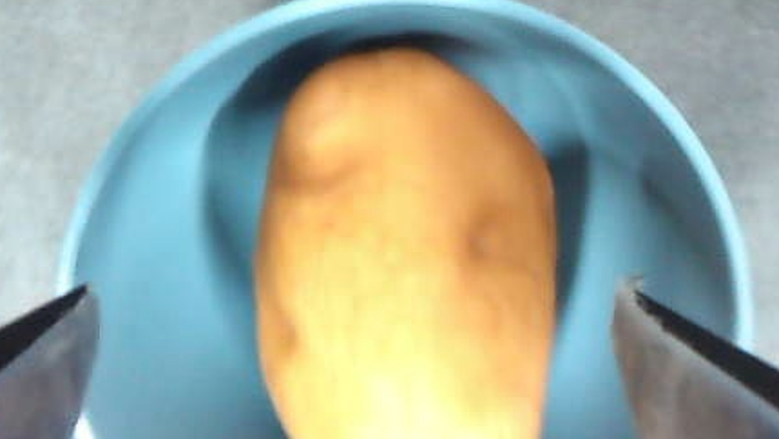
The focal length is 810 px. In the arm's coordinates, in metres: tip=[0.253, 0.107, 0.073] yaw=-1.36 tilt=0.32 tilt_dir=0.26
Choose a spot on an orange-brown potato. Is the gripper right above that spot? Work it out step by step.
Orange-brown potato: at (404, 285)
Spot straight below the gripper: (367, 304)
Gap right in the picture ≈ 0.006 m
Gap up in the picture ≈ 0.003 m
Picture right, in the arm's axes = (cos(yaw), sin(yaw)) = (cos(-1.36), sin(-1.36)) = (0.209, -0.978)
Picture up, in the arm's axes = (-sin(yaw), cos(yaw)) = (0.978, 0.209)
Move = gap right × picture right + gap up × picture up = 0.006 × (0.209, -0.978) + 0.003 × (0.978, 0.209) = (0.004, -0.005) m
Goal = tip + move = (0.253, 0.107) + (0.004, -0.005) = (0.257, 0.102) m
Length of the move = √(0.004² + (-0.005)²) = 0.006 m
Lined up (within 0.02 m)? 0.006 < 0.02, so yes
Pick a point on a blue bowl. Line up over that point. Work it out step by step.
Blue bowl: at (145, 312)
Spot straight below the gripper: (367, 304)
Gap right in the picture ≈ -0.044 m
Gap up in the picture ≈ -0.010 m
Picture right, in the arm's axes = (cos(yaw), sin(yaw)) = (cos(-1.36), sin(-1.36)) = (0.209, -0.978)
Picture up, in the arm's axes = (-sin(yaw), cos(yaw)) = (0.978, 0.209)
Move = gap right × picture right + gap up × picture up = -0.044 × (0.209, -0.978) + (-0.010) × (0.978, 0.209) = (-0.019, 0.041) m
Goal = tip + move = (0.253, 0.107) + (-0.019, 0.041) = (0.234, 0.148) m
Length of the move = √((-0.019)² + 0.041²) = 0.045 m
Lined up to begin with (within 0.02 m)? 0.045 ≥ 0.02, so no
